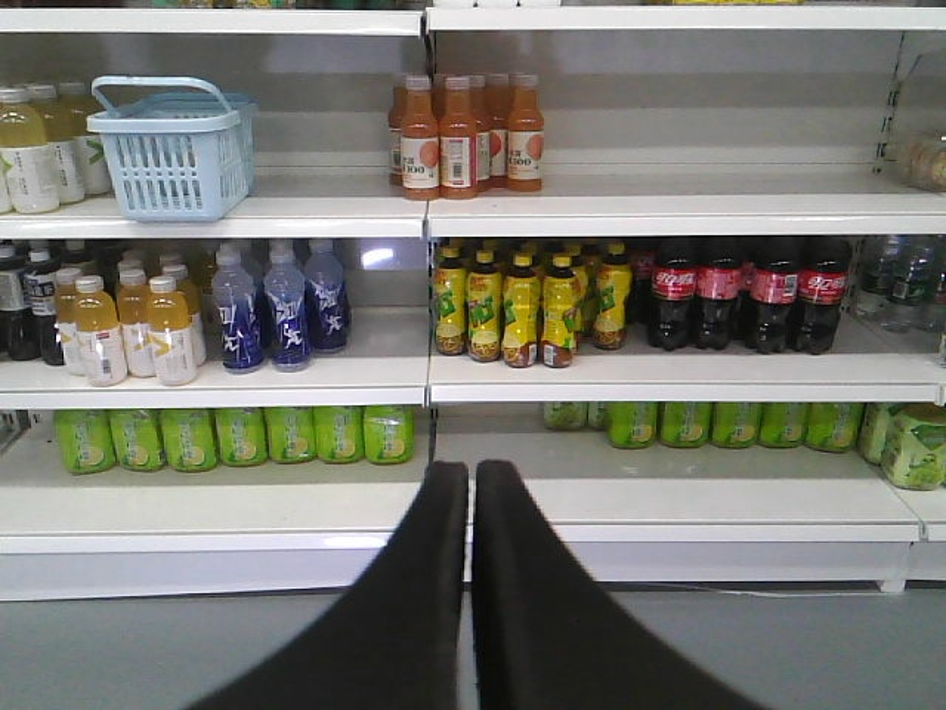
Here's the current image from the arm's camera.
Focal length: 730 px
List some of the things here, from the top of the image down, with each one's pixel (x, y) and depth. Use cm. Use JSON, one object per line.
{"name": "orange juice bottle", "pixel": [525, 119], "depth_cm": 128.4}
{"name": "orange juice bottle", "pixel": [457, 126], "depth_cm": 121.6}
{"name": "orange juice bottle", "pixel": [419, 127], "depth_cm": 120.9}
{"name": "light blue basket", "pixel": [170, 157], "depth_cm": 106.3}
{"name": "dark cola bottle", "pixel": [674, 272], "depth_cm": 115.3}
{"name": "dark cola bottle", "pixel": [719, 272], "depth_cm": 114.3}
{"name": "blue bottle", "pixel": [234, 290], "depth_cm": 126.0}
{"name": "dark cola bottle", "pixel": [815, 317], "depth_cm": 115.0}
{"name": "green can", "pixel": [682, 425], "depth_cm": 131.5}
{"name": "green can", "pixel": [630, 425], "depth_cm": 131.9}
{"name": "green can", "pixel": [784, 425], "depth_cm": 131.1}
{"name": "green can", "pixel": [733, 425], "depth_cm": 131.8}
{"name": "green can", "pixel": [832, 426], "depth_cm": 130.5}
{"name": "green package", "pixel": [388, 429], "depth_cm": 145.6}
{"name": "green can", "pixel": [290, 431], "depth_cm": 146.5}
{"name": "green can", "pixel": [241, 432], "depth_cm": 145.8}
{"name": "green can", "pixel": [136, 434], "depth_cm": 143.5}
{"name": "green can", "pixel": [188, 434], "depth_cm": 143.7}
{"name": "green can", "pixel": [83, 437], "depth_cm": 143.0}
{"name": "green can", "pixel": [339, 437], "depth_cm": 147.2}

